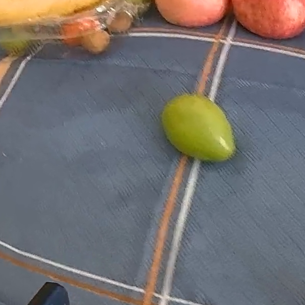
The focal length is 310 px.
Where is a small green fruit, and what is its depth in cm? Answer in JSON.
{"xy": [198, 127], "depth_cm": 19.3}
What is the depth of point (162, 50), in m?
0.26
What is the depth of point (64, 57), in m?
0.27
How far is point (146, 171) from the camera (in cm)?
21.2
